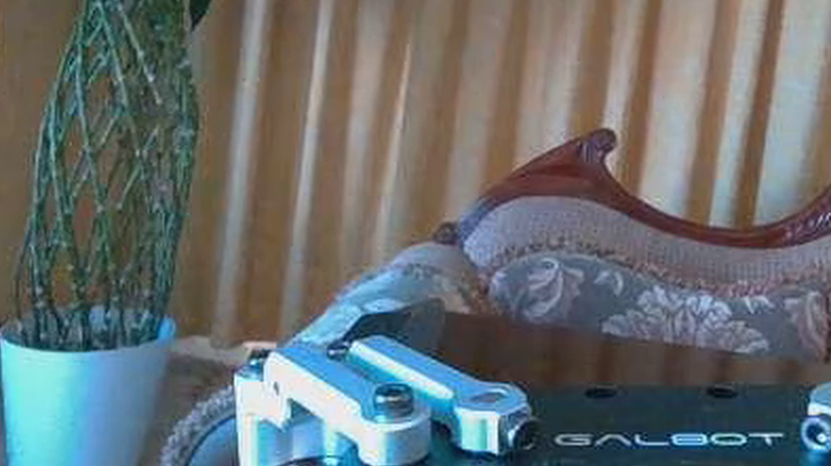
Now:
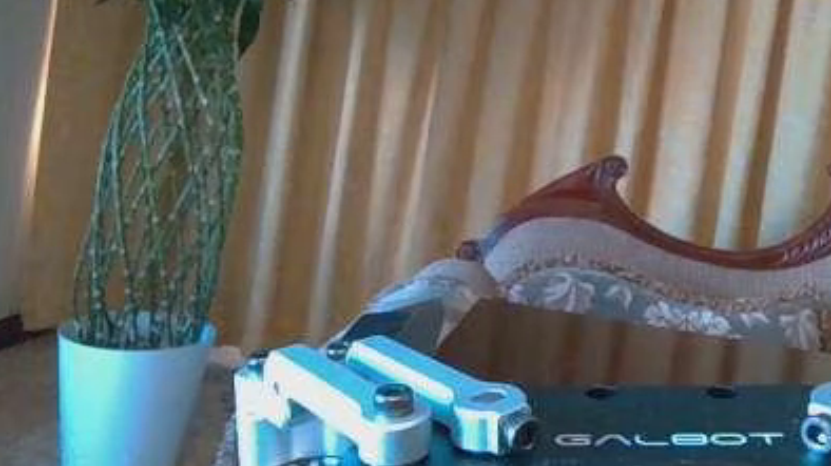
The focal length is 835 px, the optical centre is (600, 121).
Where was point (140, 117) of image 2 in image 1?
[79, 96]
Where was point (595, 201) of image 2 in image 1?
[583, 178]
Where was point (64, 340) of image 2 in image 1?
[5, 342]
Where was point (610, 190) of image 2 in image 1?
[599, 166]
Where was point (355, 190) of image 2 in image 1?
[327, 169]
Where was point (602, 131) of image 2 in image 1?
[589, 102]
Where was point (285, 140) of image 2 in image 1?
[250, 117]
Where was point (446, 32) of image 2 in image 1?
out of view
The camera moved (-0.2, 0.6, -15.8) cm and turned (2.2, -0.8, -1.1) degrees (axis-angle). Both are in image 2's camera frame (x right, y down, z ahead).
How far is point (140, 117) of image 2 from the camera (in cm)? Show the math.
Match in image 1: (79, 96)
Lens distortion: small
Corrected for the turn = (79, 96) rotated by (-2.2, 0.8, 1.1) degrees = (96, 118)
Disparity in x = 96 - 140 = -44 px
Pixels from centre = 96 - 600 = -504 px
Depth = (focal length * move right - pixels from centre * move ahead) / disparity = (835 * (-0.2) - (-504) * (-15.8)) / (-44) = (-167 - 7963.2) / (-44) = -8130.2 / (-44) = 184.8 cm
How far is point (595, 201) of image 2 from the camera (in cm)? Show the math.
Match in image 1: (583, 178)
Lens distortion: small
Corrected for the turn = (583, 178) rotated by (-2.2, 0.8, 1.1) degrees = (593, 210)
Disparity in y = 210 - 201 = 9 px, too small to triangulate
Depth by eye ~ 201.7 cm
